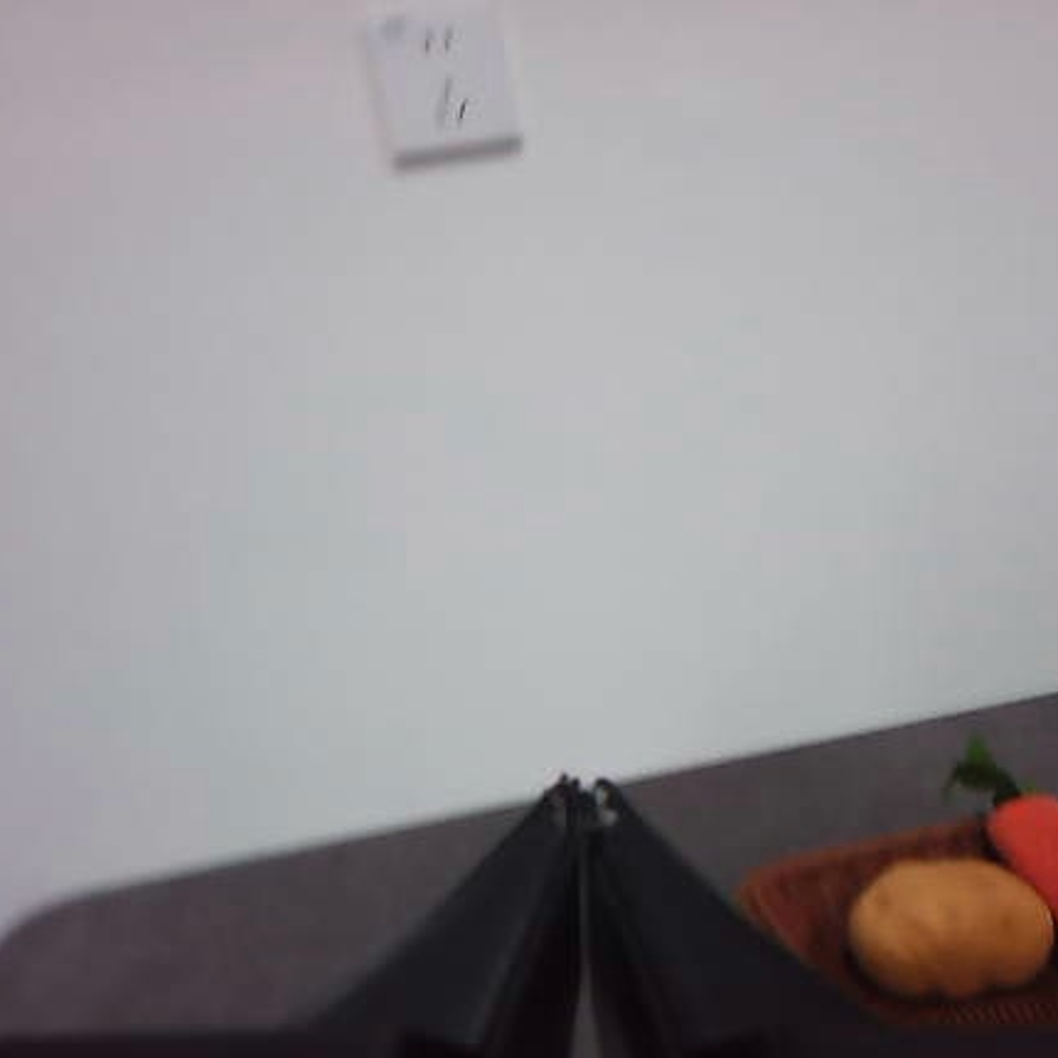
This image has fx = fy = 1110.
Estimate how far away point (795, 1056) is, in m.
0.056
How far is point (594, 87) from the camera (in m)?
0.734
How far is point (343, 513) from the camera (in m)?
0.766
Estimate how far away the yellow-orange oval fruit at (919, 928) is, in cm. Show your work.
Physical span ≈ 9.2 cm
Opposite edges: (847, 928), (1051, 928)
Apparent span = 1051 − 847 = 204 px
Distance = focal length × physical span ÷ apparent span = 1110 × 9.2 ÷ 204 = 50.1 cm
